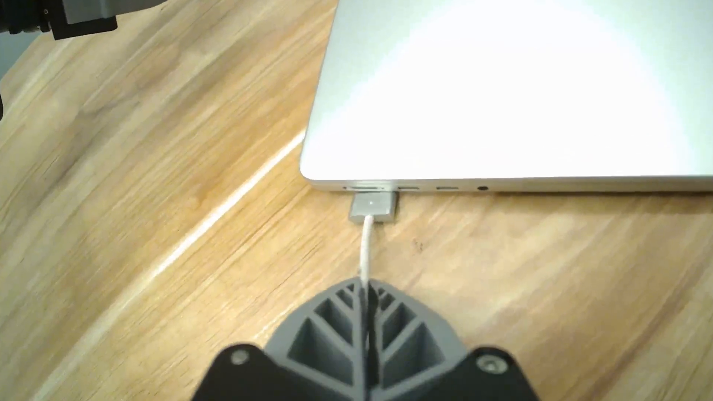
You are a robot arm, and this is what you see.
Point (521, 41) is 1.7 centimeters above the tabletop.
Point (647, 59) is 1.7 centimeters above the tabletop.
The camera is 13.4 centimeters above the tabletop.
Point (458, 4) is 1.7 centimeters above the tabletop.
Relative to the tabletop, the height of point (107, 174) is 0.0 centimeters.
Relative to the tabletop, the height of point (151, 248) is 0.0 centimeters.
